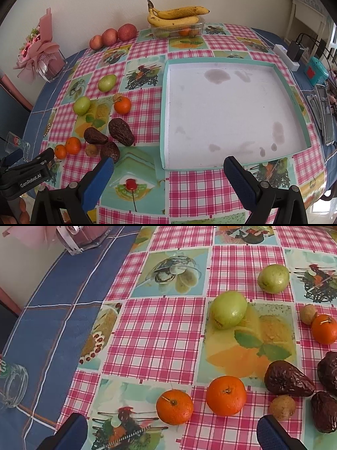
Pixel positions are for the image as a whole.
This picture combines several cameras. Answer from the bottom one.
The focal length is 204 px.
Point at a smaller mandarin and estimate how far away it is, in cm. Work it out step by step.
Pixel: (174, 407)
Edges: (157, 412), (192, 402)
Span in the image = √((192 − 157)² + (412 − 402)²) = 36 px
Actual span ≈ 3.6 cm
Depth = focal length × actual span / span in the image = 204 × 3.6 / 36 = 20.4 cm
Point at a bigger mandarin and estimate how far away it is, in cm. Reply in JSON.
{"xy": [226, 396], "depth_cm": 17.3}
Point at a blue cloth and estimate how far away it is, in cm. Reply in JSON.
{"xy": [60, 321], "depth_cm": 33.8}
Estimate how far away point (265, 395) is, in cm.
19.3
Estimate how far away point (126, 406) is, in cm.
22.9
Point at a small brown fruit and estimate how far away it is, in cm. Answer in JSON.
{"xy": [282, 407], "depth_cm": 16.0}
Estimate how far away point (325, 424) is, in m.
0.139
